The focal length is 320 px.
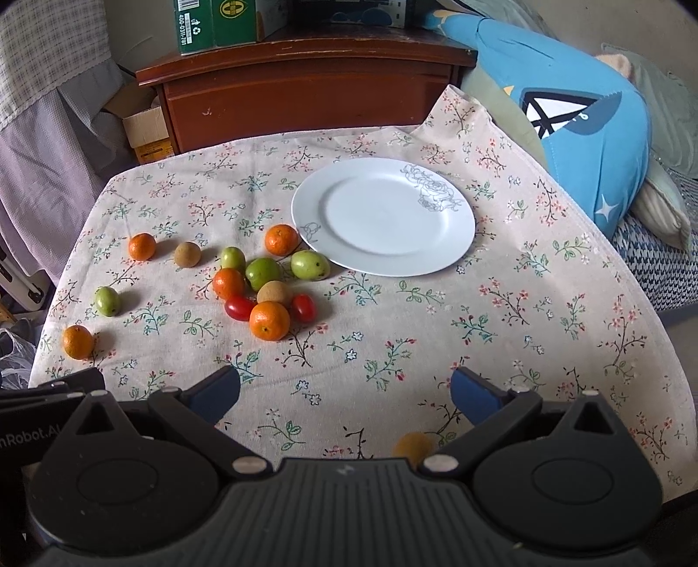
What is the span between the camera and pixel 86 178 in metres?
0.454

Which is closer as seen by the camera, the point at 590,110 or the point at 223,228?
the point at 590,110

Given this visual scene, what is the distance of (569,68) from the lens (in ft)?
0.675

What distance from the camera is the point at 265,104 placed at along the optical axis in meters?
0.411

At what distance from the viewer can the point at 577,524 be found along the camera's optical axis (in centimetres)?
3.3

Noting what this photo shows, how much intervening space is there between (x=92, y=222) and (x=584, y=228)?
613 millimetres

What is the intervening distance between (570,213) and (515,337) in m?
0.140

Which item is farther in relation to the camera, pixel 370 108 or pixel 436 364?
pixel 370 108

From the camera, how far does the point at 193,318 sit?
276 millimetres

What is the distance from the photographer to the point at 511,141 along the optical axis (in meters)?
0.319

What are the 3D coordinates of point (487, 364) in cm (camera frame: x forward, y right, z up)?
(25.1, 12.1, -6.0)

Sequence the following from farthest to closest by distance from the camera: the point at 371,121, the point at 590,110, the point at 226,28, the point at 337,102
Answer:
the point at 371,121
the point at 337,102
the point at 226,28
the point at 590,110

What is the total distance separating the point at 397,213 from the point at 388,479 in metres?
0.336

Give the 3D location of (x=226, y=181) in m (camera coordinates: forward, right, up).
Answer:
(0.399, -0.159, 0.150)

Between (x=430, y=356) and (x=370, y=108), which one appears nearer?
(x=430, y=356)

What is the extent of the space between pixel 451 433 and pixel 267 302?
17.5 cm

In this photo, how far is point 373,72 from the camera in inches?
15.42

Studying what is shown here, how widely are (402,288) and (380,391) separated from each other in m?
0.104

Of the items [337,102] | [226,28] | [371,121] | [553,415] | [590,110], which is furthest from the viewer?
[371,121]

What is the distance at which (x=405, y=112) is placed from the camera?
45.4cm

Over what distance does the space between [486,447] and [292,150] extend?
451 mm

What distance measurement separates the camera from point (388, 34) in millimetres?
380

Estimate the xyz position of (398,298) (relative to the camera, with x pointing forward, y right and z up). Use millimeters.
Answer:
(294, 49, -4)
